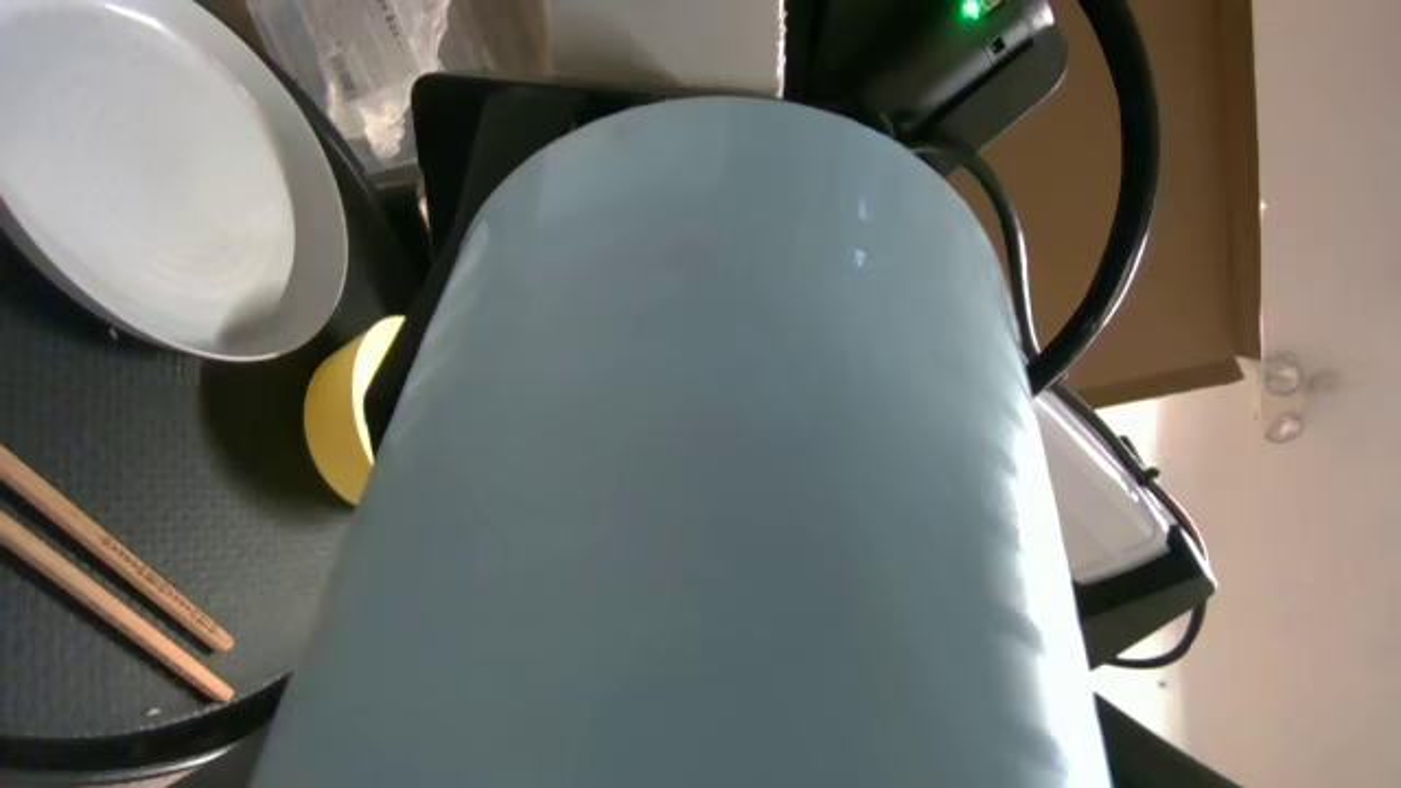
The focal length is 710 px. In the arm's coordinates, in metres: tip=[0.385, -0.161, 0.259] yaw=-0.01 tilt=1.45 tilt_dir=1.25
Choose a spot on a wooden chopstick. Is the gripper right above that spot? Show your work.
Wooden chopstick: pixel (60, 511)
Where the gripper would land: left of the image
Offset right in the image ≈ 0.031 m
Offset up in the image ≈ 0.109 m
Image right, in the arm's axes = (cos(yaw), sin(yaw)) = (cos(-0.01), sin(-0.01)) = (1.000, -0.010)
Image up, in the arm's axes = (-sin(yaw), cos(yaw)) = (0.010, 1.000)
Move = offset right * image right + offset up * image up = 0.031 * (1.000, -0.010) + 0.109 * (0.010, 1.000) = (0.032, 0.109) m
Goal = tip + move = (0.385, -0.161) + (0.032, 0.109) = (0.417, -0.052) m
Distance to move = sqrt(0.032^2 + 0.109^2) = 0.114 m
Lined up (within 0.02 m)? 0.114 >= 0.02, so no
